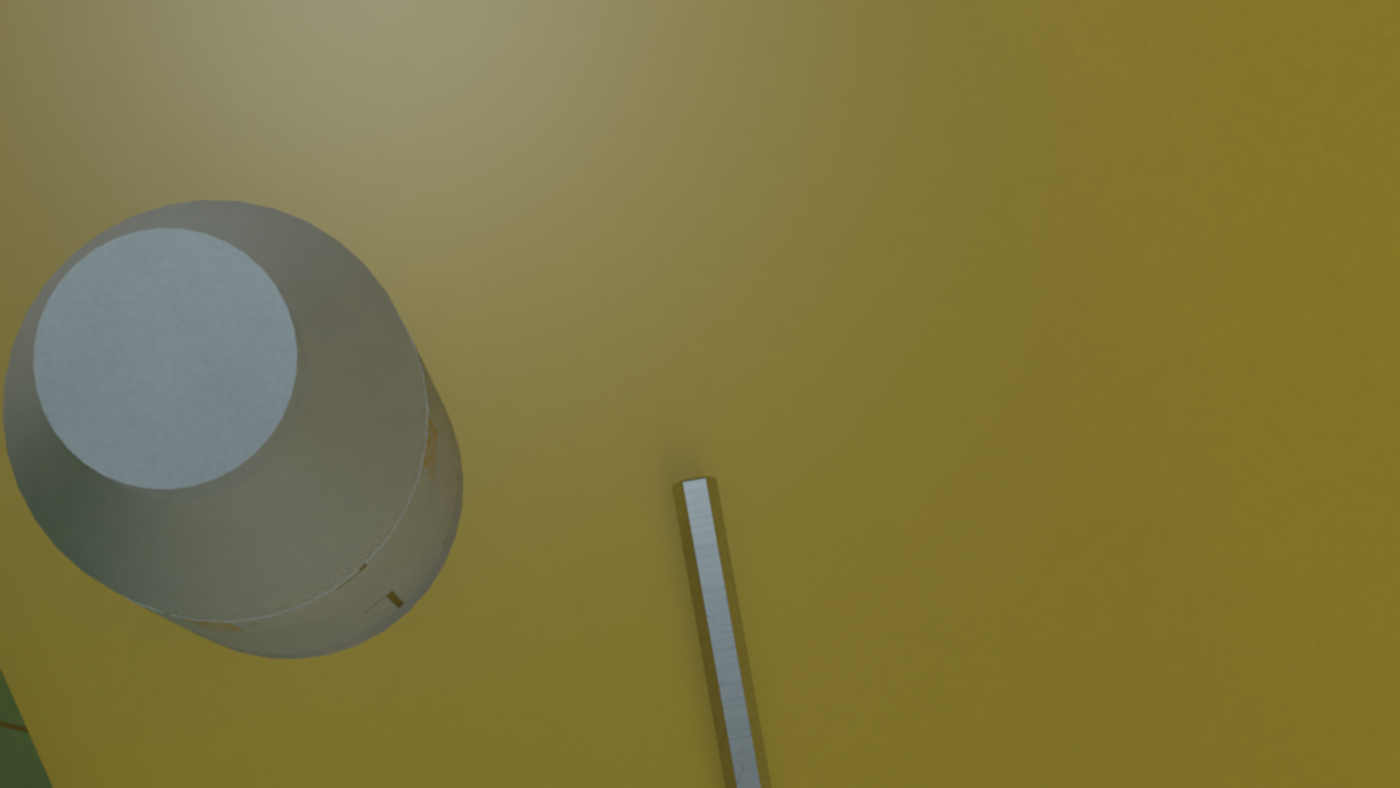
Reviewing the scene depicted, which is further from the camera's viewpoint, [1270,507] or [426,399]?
[1270,507]

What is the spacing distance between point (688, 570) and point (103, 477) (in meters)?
0.14

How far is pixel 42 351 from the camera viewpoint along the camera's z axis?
0.45m

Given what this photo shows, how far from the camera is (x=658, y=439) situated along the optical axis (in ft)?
1.98

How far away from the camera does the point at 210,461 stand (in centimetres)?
45.2

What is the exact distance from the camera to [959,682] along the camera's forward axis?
600 mm

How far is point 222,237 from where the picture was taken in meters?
0.48

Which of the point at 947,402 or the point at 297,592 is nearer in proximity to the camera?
the point at 297,592

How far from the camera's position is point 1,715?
578 mm

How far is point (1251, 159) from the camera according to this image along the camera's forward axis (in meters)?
0.61

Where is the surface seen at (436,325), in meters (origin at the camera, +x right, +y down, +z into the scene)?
(-0.040, -0.010, 0.606)

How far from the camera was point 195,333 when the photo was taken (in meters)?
0.45

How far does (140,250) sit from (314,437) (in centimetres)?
3.5

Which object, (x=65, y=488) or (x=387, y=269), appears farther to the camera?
(x=387, y=269)

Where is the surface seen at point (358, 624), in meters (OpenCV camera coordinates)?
(-0.049, 0.033, 0.570)

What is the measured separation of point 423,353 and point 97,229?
0.05m

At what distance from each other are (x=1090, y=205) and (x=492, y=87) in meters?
0.09
